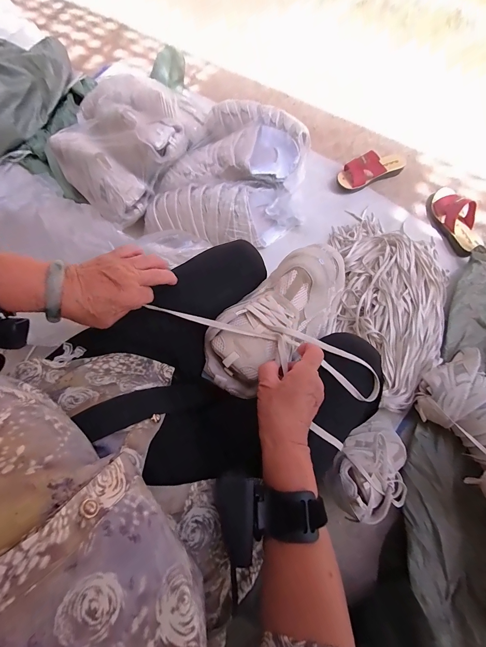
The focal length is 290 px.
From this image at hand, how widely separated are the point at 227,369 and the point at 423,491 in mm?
608

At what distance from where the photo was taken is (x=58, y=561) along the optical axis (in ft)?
0.468

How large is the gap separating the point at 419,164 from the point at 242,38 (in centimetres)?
115.2

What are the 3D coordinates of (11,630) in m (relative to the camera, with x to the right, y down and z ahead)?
(-0.100, 0.133, 0.125)

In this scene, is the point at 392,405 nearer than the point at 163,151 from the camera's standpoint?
Yes

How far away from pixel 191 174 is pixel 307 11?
1157mm

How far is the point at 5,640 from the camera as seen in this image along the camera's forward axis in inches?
4.83

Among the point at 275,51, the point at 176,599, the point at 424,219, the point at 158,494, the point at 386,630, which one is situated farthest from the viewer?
the point at 275,51

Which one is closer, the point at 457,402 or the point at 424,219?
the point at 457,402

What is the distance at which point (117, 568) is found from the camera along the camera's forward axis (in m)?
0.162

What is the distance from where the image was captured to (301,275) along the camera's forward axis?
40.2 centimetres

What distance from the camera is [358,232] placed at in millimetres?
855

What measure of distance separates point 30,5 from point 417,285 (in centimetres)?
202.3

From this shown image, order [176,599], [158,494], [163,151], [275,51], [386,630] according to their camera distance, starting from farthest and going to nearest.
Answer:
[275,51]
[163,151]
[386,630]
[158,494]
[176,599]

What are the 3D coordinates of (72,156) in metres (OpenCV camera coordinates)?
(-0.481, -0.472, 0.821)

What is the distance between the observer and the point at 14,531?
0.456 ft

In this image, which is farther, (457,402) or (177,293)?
(457,402)

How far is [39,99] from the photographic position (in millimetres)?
1039

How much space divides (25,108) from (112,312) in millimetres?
1180

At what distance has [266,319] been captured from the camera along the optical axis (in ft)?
1.262

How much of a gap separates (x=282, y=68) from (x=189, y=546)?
187.5 centimetres

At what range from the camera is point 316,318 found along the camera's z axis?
0.418 metres

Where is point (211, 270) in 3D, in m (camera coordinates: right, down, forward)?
(-0.046, -0.078, 0.430)
